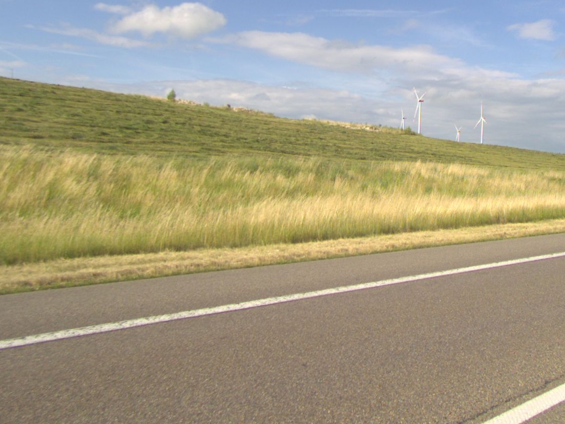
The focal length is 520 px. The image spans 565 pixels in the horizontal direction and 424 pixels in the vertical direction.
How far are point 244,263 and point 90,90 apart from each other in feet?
218

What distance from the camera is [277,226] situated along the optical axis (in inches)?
568

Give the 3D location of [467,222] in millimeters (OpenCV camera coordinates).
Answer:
(6674, 377, 18126)

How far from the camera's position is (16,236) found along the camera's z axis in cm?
1317

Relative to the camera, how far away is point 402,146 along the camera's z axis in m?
64.2

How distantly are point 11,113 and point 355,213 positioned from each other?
107 feet

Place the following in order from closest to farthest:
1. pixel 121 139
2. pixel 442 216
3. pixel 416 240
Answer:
pixel 416 240 < pixel 442 216 < pixel 121 139

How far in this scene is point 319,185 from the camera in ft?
89.6

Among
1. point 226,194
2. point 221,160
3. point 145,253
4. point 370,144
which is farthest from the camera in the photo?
point 370,144

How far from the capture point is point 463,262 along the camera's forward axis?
9542mm

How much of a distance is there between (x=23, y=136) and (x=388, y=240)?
88.8ft

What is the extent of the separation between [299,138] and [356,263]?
4675cm

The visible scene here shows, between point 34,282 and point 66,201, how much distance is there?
11.7 m

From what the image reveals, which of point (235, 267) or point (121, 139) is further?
point (121, 139)

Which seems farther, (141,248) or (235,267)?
(141,248)

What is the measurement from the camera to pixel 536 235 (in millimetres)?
14987

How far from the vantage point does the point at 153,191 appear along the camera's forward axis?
21.8 metres

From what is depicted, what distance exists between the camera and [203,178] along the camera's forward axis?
25788mm

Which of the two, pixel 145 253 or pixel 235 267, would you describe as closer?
pixel 235 267

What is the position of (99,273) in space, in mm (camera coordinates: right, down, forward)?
(-2937, 950, 9027)

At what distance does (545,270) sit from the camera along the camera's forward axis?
8.51 metres

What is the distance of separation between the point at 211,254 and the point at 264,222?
12.0 feet

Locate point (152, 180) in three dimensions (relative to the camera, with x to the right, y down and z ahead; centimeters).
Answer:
(-528, -129, 2248)
